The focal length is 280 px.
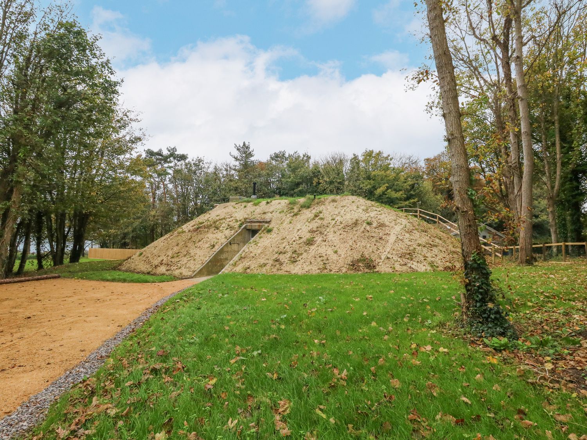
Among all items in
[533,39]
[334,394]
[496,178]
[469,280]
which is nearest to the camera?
[334,394]

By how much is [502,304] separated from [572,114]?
19.6m

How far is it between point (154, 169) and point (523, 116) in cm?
3198

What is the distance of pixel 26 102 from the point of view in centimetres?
1339

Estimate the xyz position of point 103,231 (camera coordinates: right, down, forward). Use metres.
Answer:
(-21.19, 1.26, 31.33)

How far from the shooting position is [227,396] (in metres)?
3.20

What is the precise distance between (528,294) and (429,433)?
6.32m

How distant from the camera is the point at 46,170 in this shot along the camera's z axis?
516 inches

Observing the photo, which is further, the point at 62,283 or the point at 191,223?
the point at 191,223

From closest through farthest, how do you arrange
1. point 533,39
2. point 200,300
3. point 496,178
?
point 496,178 < point 200,300 < point 533,39

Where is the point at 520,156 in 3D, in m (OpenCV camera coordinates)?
(17.06, -4.79, 21.14)

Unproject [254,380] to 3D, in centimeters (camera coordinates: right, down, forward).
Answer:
(-48, 200, 349)

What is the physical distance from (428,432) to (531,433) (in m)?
0.82

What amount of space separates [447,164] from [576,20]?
8578 millimetres

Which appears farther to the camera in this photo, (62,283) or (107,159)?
(107,159)

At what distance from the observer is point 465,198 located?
4957mm

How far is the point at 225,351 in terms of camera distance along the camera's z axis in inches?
175

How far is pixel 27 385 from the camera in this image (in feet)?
13.0

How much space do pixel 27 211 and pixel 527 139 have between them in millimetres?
24432

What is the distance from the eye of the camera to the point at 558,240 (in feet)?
63.8

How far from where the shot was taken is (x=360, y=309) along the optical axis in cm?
614

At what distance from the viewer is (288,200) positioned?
23266 millimetres

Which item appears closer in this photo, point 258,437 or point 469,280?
point 258,437
